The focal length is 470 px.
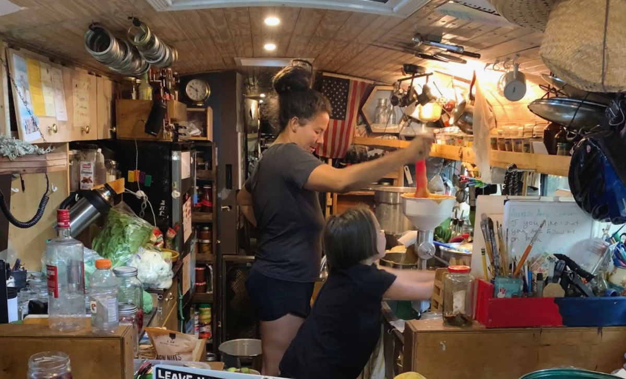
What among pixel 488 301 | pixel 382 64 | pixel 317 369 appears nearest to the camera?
pixel 488 301

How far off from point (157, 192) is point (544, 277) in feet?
7.30

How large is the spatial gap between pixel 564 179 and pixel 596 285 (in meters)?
1.26

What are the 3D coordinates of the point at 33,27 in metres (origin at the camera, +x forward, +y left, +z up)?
(1.64, 0.98, 0.57)

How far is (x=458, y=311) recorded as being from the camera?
125 cm

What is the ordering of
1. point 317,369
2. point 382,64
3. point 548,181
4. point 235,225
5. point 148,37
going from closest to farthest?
1. point 317,369
2. point 148,37
3. point 548,181
4. point 382,64
5. point 235,225

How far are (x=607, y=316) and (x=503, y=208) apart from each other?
38 cm

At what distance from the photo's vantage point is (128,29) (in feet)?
6.54

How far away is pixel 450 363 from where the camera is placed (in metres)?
1.19

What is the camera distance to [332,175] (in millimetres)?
1640

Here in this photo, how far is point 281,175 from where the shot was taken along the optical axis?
185 centimetres

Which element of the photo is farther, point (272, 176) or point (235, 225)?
point (235, 225)

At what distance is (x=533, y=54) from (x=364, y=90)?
2.34m

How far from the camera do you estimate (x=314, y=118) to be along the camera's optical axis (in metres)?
2.00

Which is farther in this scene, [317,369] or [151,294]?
[151,294]

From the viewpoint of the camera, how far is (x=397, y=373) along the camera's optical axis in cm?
159

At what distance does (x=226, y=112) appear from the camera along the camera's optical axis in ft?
13.9

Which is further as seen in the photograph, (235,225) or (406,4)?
(235,225)

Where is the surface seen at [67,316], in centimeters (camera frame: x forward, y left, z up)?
(117, 62, -32)

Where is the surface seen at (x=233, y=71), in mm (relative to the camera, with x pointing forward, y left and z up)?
(4168, 706, 1053)

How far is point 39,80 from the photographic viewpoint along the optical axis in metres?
1.86

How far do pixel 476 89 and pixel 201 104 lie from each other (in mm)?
2320

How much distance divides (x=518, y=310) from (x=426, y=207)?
907mm
